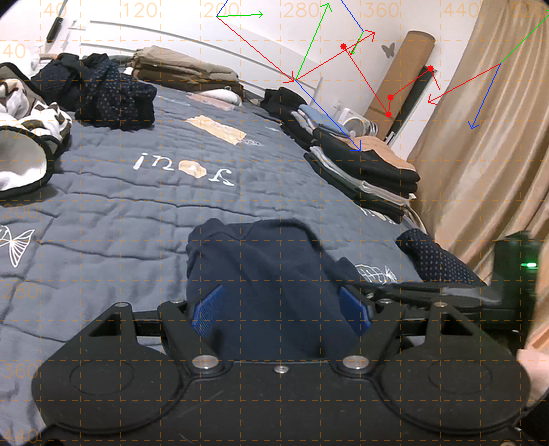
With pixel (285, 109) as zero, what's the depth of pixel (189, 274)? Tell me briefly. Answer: Approximately -107.8 cm.
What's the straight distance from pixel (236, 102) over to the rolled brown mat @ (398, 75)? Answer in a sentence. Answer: It's about 129.7 cm.
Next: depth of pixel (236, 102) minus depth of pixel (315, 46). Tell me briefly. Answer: Approximately -20.2 cm.
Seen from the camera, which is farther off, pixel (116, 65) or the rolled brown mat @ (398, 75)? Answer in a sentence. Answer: The rolled brown mat @ (398, 75), it's more distant.
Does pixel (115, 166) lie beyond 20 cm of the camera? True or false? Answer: true
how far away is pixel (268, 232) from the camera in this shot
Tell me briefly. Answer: Somewhere near 25.9 cm.
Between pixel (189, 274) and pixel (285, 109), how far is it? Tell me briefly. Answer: roughly 128.5 cm
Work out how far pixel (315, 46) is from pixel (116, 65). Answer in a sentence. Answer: That's roughly 154.4 cm.
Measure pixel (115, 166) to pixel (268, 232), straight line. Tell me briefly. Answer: Somewhere around 28.6 cm.
